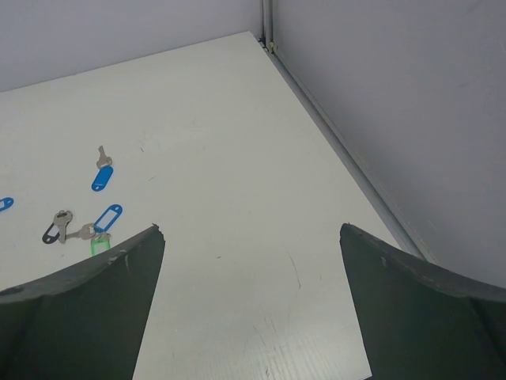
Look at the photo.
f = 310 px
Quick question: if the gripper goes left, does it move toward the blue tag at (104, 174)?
yes
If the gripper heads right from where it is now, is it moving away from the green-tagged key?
yes
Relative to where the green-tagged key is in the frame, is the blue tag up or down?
up
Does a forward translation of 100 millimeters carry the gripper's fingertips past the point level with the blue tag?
no
